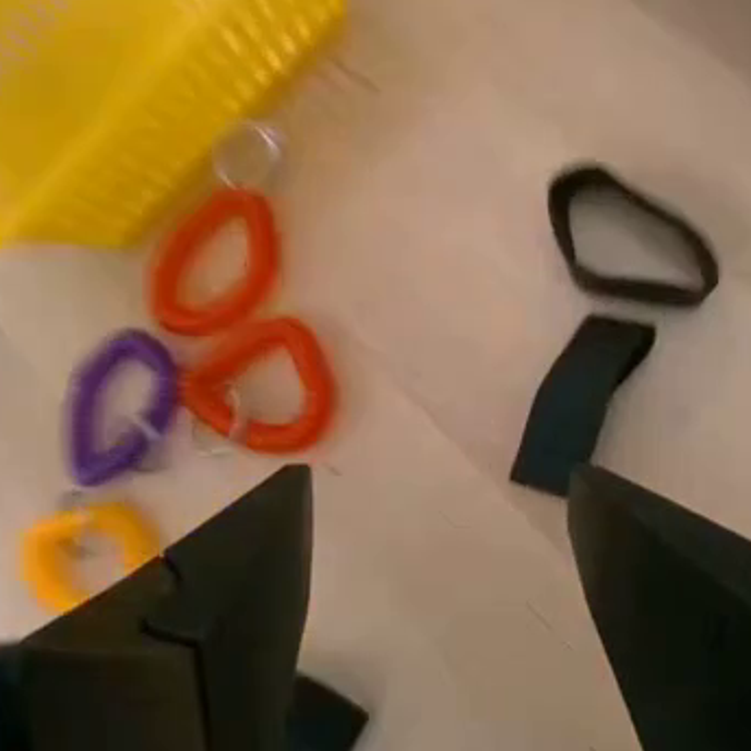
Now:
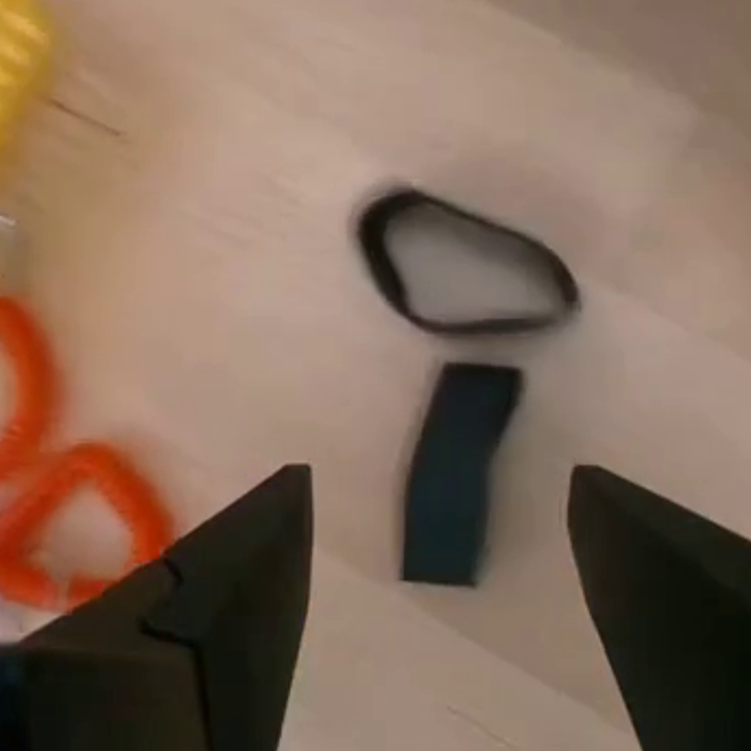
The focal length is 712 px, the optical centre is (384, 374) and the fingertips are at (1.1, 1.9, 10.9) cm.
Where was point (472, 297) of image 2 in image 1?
[630, 263]
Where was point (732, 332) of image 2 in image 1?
out of view
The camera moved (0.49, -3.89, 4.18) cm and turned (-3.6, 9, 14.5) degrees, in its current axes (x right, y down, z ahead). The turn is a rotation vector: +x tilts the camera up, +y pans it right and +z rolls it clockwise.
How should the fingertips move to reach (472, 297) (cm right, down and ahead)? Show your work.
Same point in image 1: (630, 263)
Lens distortion: small
Without the rotation = (630, 263) rotated by (3.6, -9, -14.5) degrees = (474, 179)
Disparity in y = 179 - 297 = -118 px
Pixels from centre = 179 - 374 = -195 px
Depth = (focal length · move down - pixels from centre · move ahead) / disparity = (712 · (-3.89) - (-195) · 4.18) / (-118) = (-2769.68 - (-815.1)) / (-118) = -1954.58 / (-118) = 16.6 cm
Right of the camera = (x - centre x) · depth / focal length = (472 - 384) · 16.6 / 712 = 2.1 cm
Down from the camera = (y - centre y) · depth / focal length = (297 - 374) · 16.6 / 712 = -1.8 cm
Offset = (right, down, depth) - fingertips = (2.1, -1.8, 16.6) - (1.1, 1.9, 10.9) = (1.0, -3.7, 5.7) cm
If I closed now, would that point be between the fingertips? no
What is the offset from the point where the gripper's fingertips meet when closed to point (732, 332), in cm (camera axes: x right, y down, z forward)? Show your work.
Same point in image 1: out of view, so can't triangulate
Estimated depth ≈ 16.7 cm
Right of the camera = (x - centre x) · depth / focal length = (732 - 384) · 16.7 / 712 = 8.2 cm
Down from the camera = (y - centre y) · depth / focal length = (332 - 374) · 16.7 / 712 = -1.0 cm
Offset = (right, down, depth) - fingertips = (8.2, -1.0, 16.7) - (1.1, 1.9, 10.9) = (7.1, -2.9, 5.8) cm
If I closed now, would that point be between the fingertips? no
